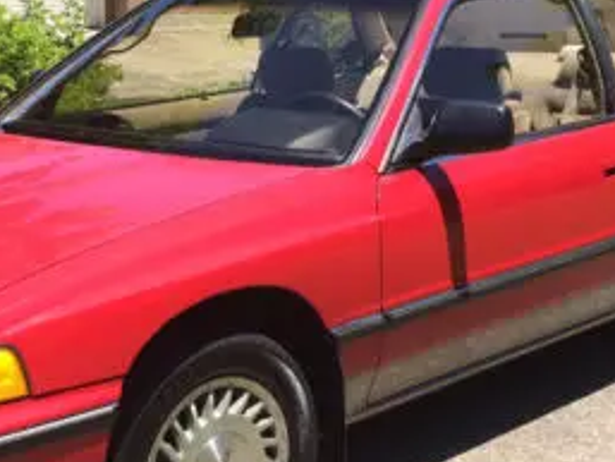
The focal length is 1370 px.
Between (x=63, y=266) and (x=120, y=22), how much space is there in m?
1.96

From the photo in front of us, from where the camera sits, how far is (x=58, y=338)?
3060 millimetres

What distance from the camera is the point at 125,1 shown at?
23.6 metres

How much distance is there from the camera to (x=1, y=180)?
152 inches

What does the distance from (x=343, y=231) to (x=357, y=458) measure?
44.7 inches

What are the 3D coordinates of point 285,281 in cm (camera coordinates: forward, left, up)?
(360, 6, -13)

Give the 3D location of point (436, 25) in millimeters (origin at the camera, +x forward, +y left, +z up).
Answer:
(4309, -397, 637)

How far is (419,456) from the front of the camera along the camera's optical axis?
461cm

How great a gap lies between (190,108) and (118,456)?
63.3 inches

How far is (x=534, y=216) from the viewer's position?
177 inches

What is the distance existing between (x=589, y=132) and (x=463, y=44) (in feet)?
2.14

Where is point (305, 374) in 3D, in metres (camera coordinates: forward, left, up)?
(3.81, 0.01, -0.40)

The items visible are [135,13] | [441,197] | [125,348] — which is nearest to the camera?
[125,348]

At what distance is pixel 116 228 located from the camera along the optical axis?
3.40 m

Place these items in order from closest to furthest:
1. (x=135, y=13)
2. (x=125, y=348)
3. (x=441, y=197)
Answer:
(x=125, y=348) < (x=441, y=197) < (x=135, y=13)

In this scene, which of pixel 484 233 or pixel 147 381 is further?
pixel 484 233

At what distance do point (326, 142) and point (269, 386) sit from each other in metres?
0.79

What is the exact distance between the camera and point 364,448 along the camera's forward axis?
185 inches

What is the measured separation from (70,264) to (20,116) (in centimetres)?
156

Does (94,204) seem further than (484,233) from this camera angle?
No

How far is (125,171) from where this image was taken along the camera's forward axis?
389 cm

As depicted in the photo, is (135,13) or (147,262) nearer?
(147,262)

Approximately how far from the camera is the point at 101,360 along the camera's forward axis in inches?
124
